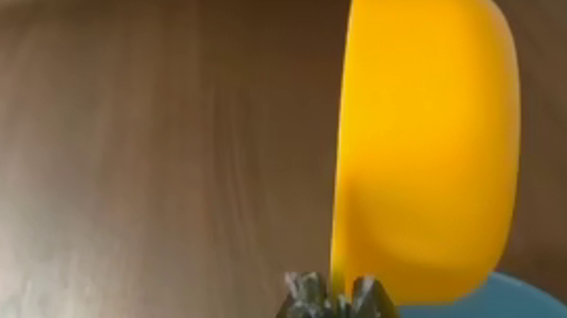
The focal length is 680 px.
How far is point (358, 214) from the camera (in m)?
0.11
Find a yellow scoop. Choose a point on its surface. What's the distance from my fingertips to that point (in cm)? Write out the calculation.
Where the fingertips would meet: pixel (346, 311), depth ≈ 9.5 cm
Yellow scoop: pixel (429, 101), depth ≈ 10.9 cm
Forward = object depth - fingertip depth = 10.9 - 9.5 = 1.4 cm
Right of the fingertips ≈ 1.3 cm
Down from the fingertips ≈ -2.8 cm
Total distance = √(forward² + right² + down²) = √(1.4² + 1.3² + (-2.8)²) = 3.4 cm
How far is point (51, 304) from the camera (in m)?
0.45
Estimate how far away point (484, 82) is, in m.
0.11
